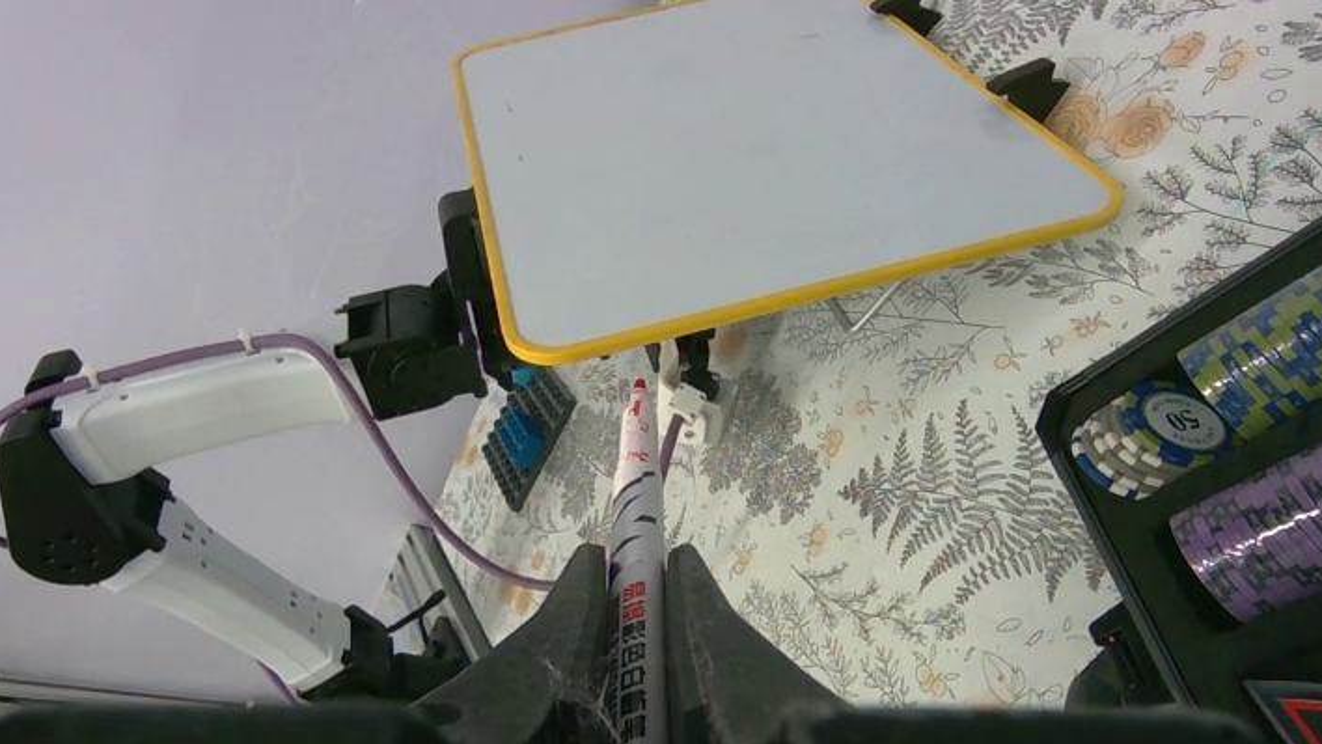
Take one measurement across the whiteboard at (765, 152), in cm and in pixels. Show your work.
True size: about 27.6 cm
Endpoints: (484, 213), (1003, 101)
Apparent size = sqrt((1003 - 484)^2 + (213 - 101)^2) = 531 px
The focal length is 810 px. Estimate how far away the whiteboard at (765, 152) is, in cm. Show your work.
Depth = focal length * true size / apparent size = 810 * 27.6 / 531 = 42.1 cm
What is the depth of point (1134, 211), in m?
0.370
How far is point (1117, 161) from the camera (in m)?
0.384
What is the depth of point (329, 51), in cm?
81.1
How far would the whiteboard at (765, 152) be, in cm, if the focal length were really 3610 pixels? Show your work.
Depth = focal length * true size / apparent size = 3610 * 27.6 / 531 = 187.6 cm
